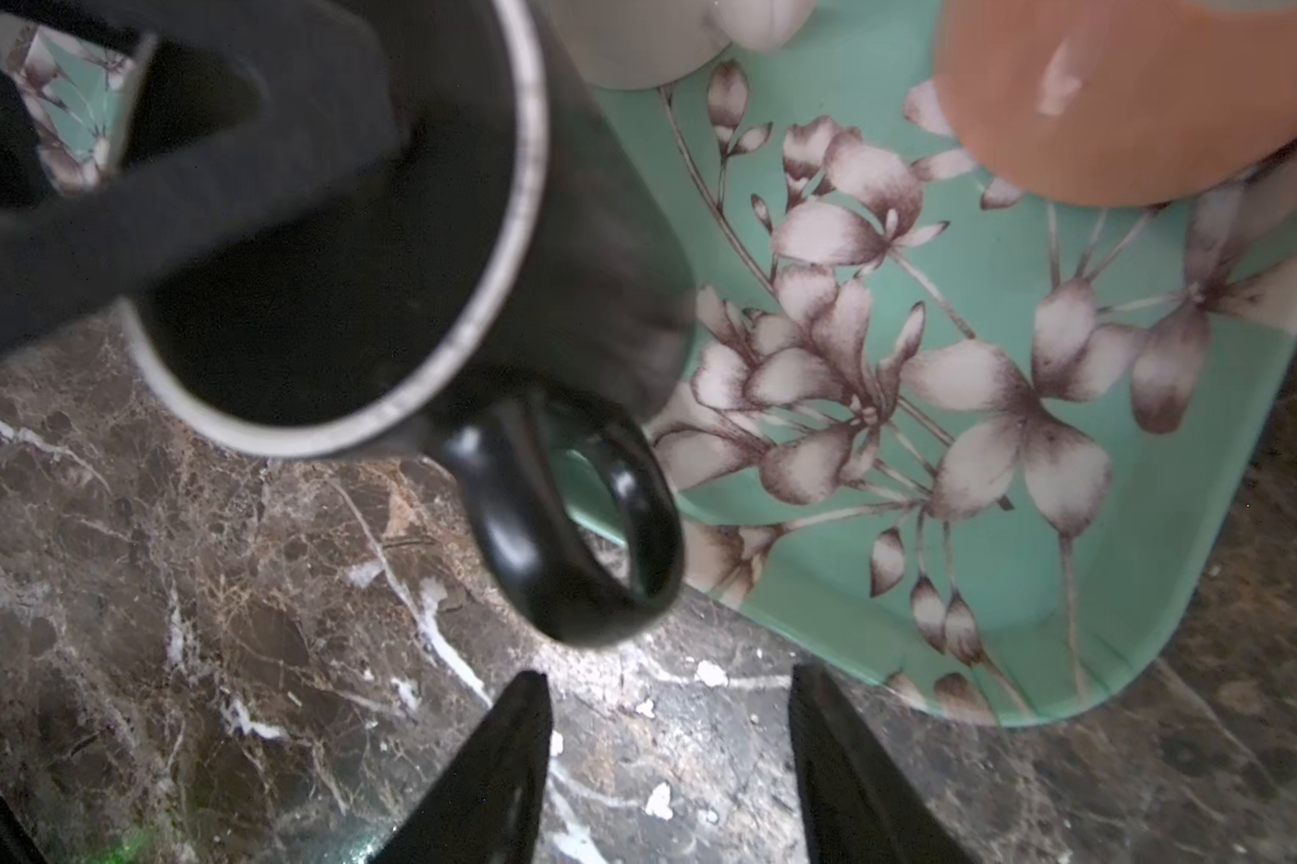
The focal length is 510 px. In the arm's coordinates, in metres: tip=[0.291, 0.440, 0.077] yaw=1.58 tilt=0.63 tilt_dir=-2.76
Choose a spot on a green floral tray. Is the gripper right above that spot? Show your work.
Green floral tray: pixel (957, 429)
Where the gripper would land: (719, 606)
Gap right in the image ≈ 0.066 m
Gap up in the image ≈ 0.048 m
Image right, in the arm's axes = (cos(yaw), sin(yaw)) = (cos(1.58), sin(1.58)) = (-0.009, 1.000)
Image up, in the arm's axes = (-sin(yaw), cos(yaw)) = (-1.000, -0.009)
Move = gap right × image right + gap up × image up = 0.066 × (-0.009, 1.000) + 0.048 × (-1.000, -0.009) = (-0.049, 0.066) m
New position = tip + move = (0.291, 0.440) + (-0.049, 0.066) = (0.242, 0.506) m
Distance to move = √((-0.049)² + 0.066²) = 0.082 m
Lined up (within 0.02 m)? 0.082 ≥ 0.02, so no
